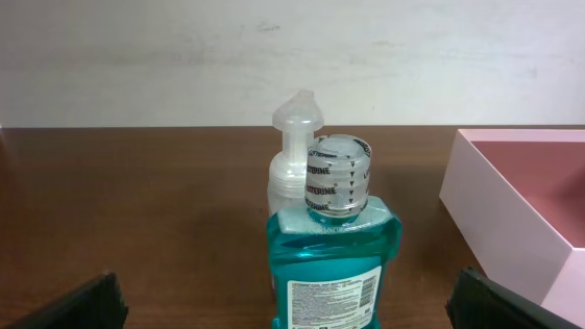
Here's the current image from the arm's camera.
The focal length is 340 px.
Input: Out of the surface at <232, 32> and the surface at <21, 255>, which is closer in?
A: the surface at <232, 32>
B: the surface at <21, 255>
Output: B: the surface at <21, 255>
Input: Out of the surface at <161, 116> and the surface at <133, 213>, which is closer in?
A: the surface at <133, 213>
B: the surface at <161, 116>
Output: A: the surface at <133, 213>
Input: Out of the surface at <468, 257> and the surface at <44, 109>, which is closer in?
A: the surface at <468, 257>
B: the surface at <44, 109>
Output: A: the surface at <468, 257>
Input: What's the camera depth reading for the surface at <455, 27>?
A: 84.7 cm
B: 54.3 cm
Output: B: 54.3 cm
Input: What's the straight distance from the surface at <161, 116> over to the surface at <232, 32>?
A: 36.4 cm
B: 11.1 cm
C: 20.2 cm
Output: C: 20.2 cm
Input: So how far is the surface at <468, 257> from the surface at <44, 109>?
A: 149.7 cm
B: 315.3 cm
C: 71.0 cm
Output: C: 71.0 cm
